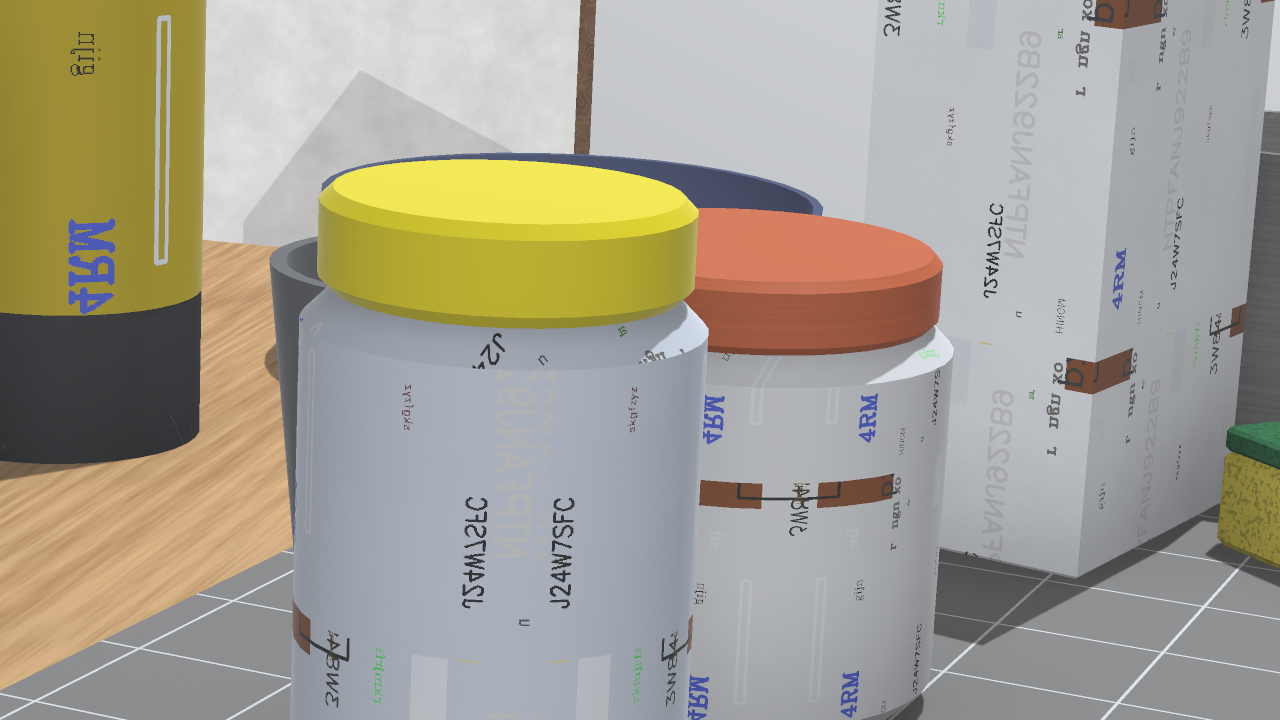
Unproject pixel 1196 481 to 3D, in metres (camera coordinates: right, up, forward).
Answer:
(0.145, -0.032, 0.807)

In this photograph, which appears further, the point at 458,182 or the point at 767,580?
the point at 767,580

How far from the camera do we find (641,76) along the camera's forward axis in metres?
2.598

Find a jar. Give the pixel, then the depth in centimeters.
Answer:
(498, 447), 43.6 centimeters

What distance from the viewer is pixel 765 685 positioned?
61.9 cm

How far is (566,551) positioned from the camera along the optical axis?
44.1cm

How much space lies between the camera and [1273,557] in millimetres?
768

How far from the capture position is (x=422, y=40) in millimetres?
4043

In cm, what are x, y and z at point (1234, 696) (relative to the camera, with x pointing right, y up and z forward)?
(12.9, -7.3, 67.3)

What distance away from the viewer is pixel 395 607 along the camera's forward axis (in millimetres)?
444

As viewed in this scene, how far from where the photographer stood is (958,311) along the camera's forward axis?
0.757m

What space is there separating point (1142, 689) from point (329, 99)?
3.401 meters

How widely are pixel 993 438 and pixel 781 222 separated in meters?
0.117

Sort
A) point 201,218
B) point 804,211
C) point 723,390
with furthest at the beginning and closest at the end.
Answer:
point 804,211, point 201,218, point 723,390

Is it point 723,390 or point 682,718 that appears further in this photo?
point 723,390

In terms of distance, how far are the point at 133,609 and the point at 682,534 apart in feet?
0.893

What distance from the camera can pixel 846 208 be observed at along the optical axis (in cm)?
258.1

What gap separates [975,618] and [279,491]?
19.0 cm
